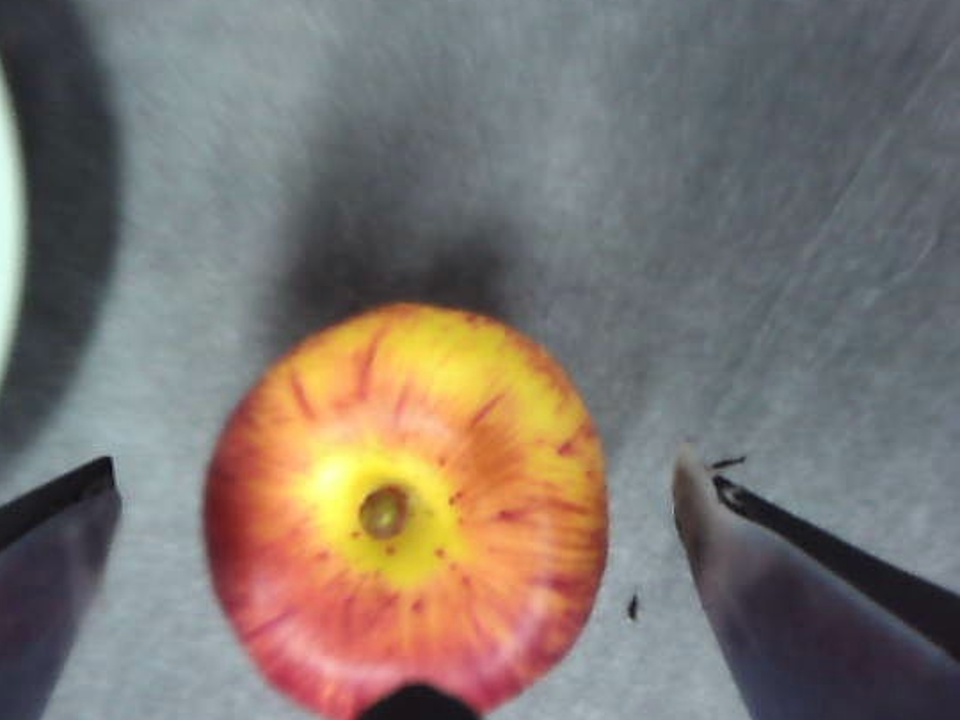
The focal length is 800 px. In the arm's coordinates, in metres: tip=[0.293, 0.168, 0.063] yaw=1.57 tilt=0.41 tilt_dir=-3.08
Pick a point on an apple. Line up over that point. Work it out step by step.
Apple: pixel (406, 509)
Spot straight below the gripper: (404, 481)
Offset right in the picture: about 0.000 m
Offset up in the picture: about -0.003 m
Picture right, in the arm's axes = (cos(yaw), sin(yaw)) = (cos(1.57), sin(1.57)) = (0.001, 1.000)
Picture up, in the arm's axes = (-sin(yaw), cos(yaw)) = (-1.000, 0.001)
Move = offset right * picture right + offset up * picture up = 0.000 * (0.001, 1.000) + (-0.003) * (-1.000, 0.001) = (0.003, 0.000) m
New position = tip + move = (0.293, 0.168) + (0.003, 0.000) = (0.296, 0.168) m
Distance to move = sqrt(0.003^2 + 0.000^2) = 0.003 m
Lined up to begin with (within 0.02 m)? 0.003 < 0.02, so yes
